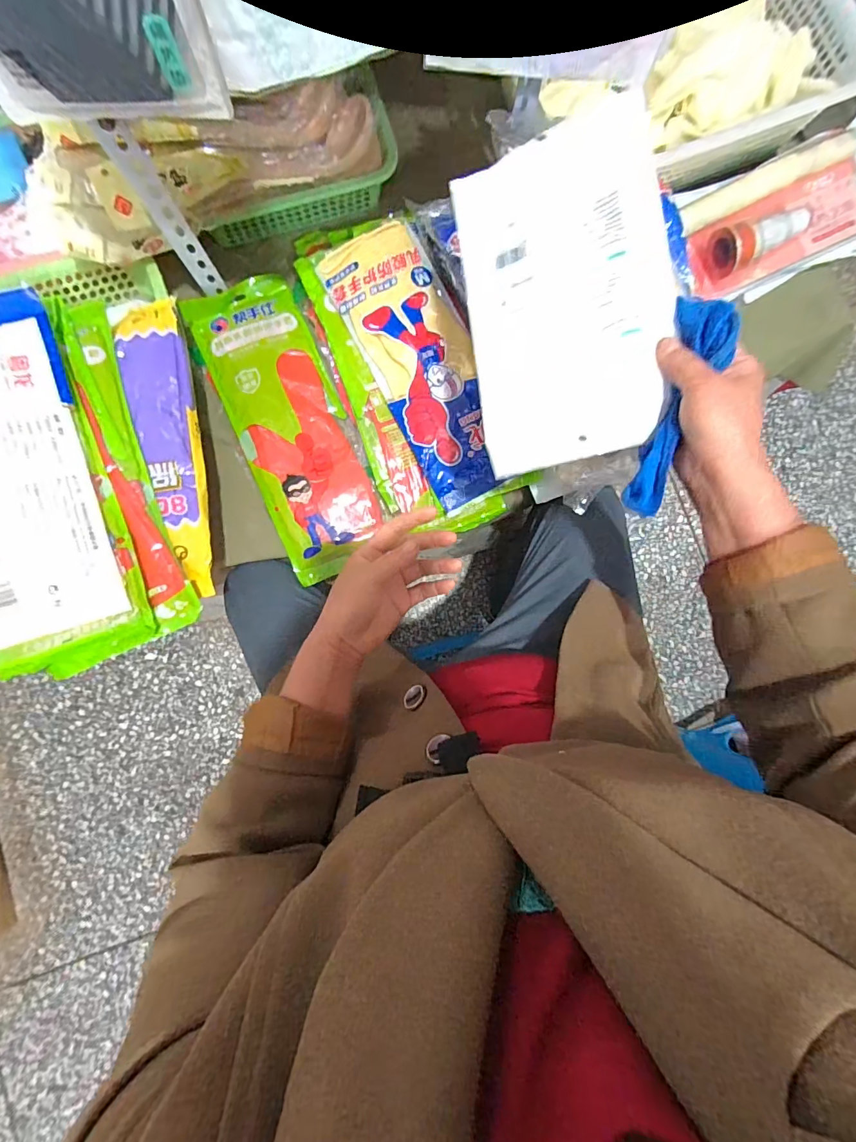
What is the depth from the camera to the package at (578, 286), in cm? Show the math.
Edges: (553, 127), (600, 457)
True span parallel to the image plane ≈ 29.6 cm
Apparent span = √((600 - 553)² + (457 - 127)²) = 333 px
Focal length ≈ 440 px
Depth = focal length · true span / apparent span = 440 · 29.6 / 333 = 39.1 cm
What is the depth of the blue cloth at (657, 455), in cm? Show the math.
Edges: (714, 299), (653, 516)
True span parallel to the image plane ≈ 17.7 cm
Apparent span = √((714 - 653)² + (516 - 299)²) = 225 px
Depth = focal length · true span / apparent span = 440 · 17.7 / 225 = 34.6 cm
